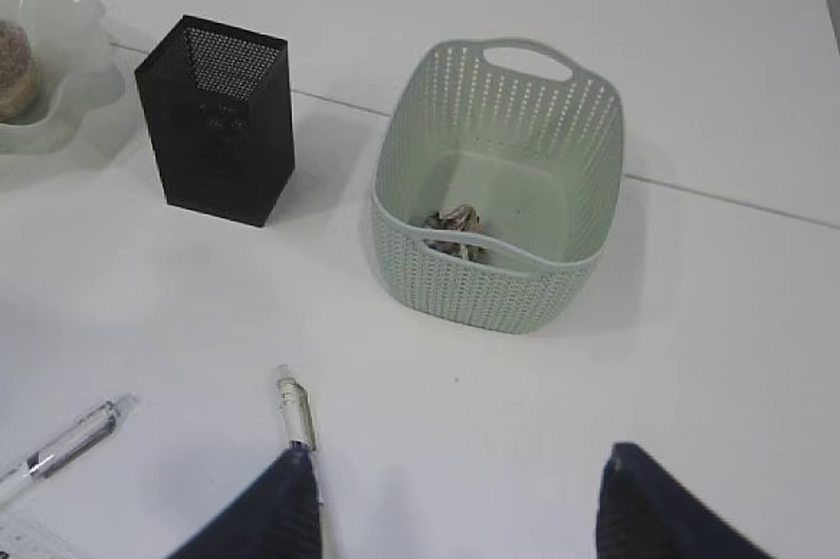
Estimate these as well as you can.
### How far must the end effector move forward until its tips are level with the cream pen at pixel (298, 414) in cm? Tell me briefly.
25.7 centimeters or so.

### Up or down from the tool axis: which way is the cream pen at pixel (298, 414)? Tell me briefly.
It's down in the gripper's frame.

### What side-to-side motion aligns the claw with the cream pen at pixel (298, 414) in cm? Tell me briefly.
About 8.8 centimeters left.

